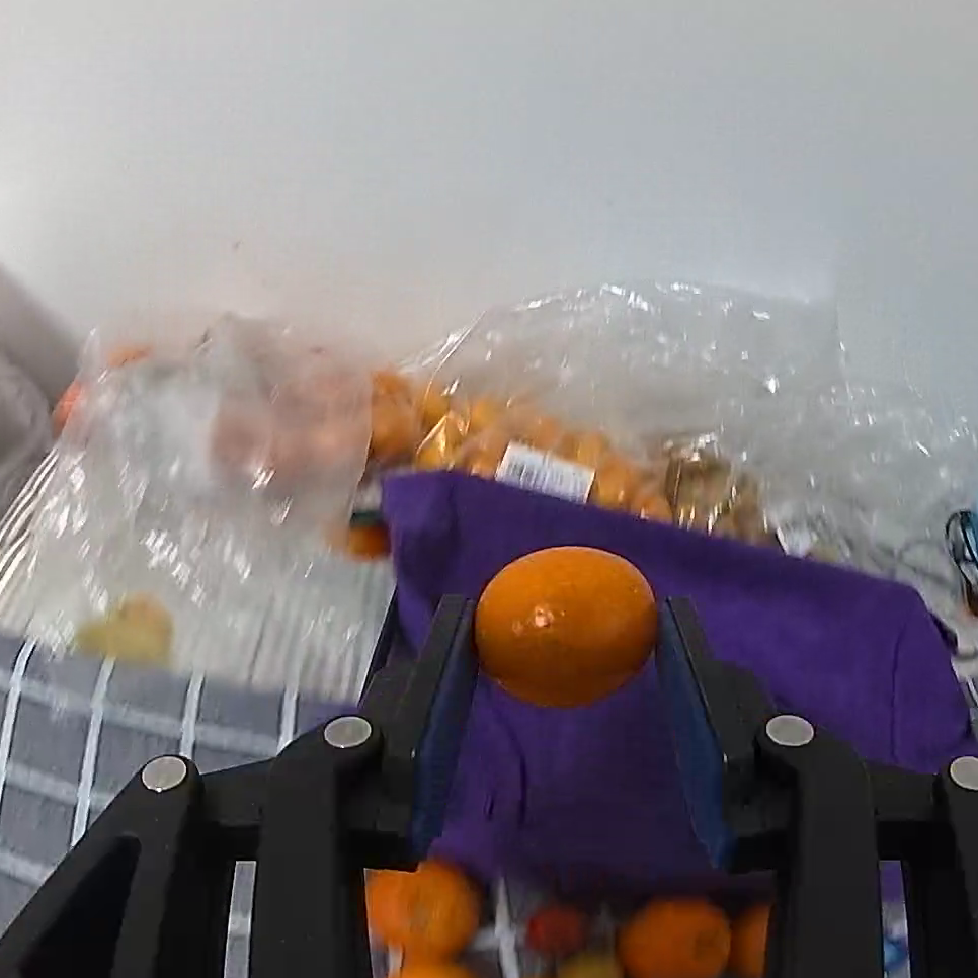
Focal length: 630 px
The purple towel at pixel (567, 800) is the target. Does the small orange fruit at pixel (567, 618) need to go farther from the camera or closer to it to reach it? Answer with one word.
=> farther
Compared with 1 centimetre, is the small orange fruit at pixel (567, 618) wider? True or false?
=> true
Answer up or down. In the frame, which way is the purple towel at pixel (567, 800) from the small orange fruit at pixel (567, 618)?
=> down
